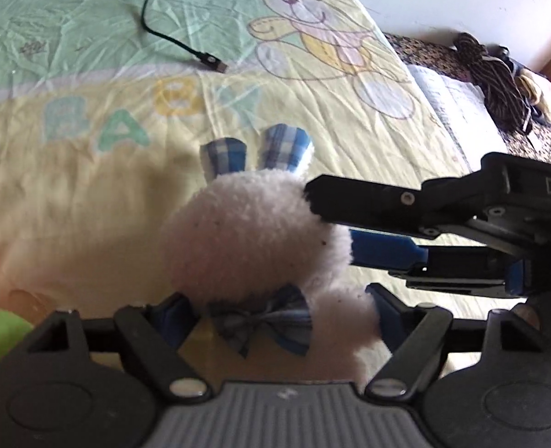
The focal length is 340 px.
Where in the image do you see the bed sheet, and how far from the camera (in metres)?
[50,185], 0.180 metres

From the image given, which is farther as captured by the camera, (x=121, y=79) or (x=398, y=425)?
(x=121, y=79)

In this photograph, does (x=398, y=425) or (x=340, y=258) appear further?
(x=340, y=258)

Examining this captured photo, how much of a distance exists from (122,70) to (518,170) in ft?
0.88

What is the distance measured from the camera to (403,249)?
0.537ft

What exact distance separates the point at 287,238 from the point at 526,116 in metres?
0.72

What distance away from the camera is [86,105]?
21.1cm

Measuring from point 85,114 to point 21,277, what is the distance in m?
0.12

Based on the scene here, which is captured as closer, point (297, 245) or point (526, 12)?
point (297, 245)

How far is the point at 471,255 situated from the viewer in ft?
0.52

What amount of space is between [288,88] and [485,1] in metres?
0.68

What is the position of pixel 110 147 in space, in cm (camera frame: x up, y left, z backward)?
(4.9, 11.0, -20.3)

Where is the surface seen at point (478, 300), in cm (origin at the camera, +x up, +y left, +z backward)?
(-6.1, -15.4, -22.4)

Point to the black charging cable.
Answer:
(209, 60)

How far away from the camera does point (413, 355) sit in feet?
0.24

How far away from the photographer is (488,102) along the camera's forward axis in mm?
580

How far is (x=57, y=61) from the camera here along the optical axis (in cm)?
22.2

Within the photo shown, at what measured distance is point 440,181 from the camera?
107 millimetres

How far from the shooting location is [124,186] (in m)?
0.19
